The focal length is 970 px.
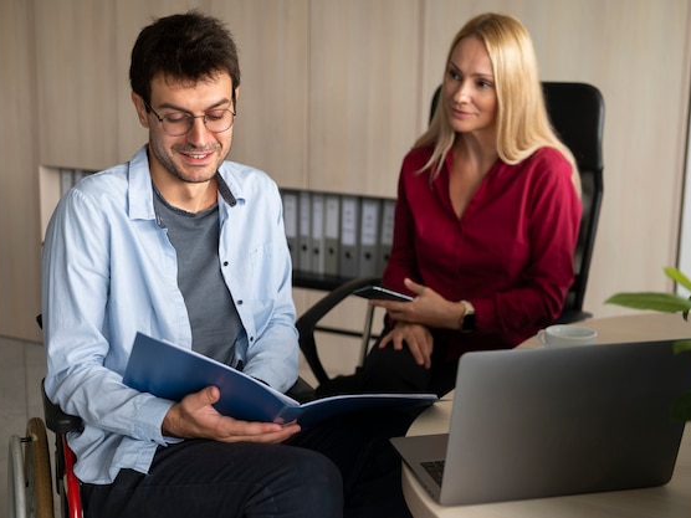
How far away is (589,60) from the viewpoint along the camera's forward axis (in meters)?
3.03

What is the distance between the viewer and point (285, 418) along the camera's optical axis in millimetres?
1562

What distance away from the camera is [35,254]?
4.15 m

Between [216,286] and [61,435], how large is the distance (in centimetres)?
40

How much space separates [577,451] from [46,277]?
98 centimetres

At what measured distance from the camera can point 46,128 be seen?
4.00 metres

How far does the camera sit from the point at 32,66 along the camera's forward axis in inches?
156

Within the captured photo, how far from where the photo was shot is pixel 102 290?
1706 millimetres

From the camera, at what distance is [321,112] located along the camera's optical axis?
11.5 feet

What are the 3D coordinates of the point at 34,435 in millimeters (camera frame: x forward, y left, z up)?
(1753, 564, -320)

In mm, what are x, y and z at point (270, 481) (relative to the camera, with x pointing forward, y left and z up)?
(1525, 118, -349)

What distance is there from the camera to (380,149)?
3449 millimetres

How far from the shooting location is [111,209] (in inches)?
68.2

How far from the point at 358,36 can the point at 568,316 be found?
1.48 metres

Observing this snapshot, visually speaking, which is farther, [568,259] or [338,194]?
[338,194]

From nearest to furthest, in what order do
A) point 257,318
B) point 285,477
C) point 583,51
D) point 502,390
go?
1. point 502,390
2. point 285,477
3. point 257,318
4. point 583,51

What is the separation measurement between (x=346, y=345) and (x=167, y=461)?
2111 mm

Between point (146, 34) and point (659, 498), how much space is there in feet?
3.88

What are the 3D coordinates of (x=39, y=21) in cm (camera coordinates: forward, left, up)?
(390, 123, 96)

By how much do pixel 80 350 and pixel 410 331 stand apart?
0.83 m

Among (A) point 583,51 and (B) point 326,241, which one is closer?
(A) point 583,51

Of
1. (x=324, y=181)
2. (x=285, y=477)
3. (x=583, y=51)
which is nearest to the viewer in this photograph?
(x=285, y=477)

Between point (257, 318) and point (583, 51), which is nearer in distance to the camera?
point (257, 318)
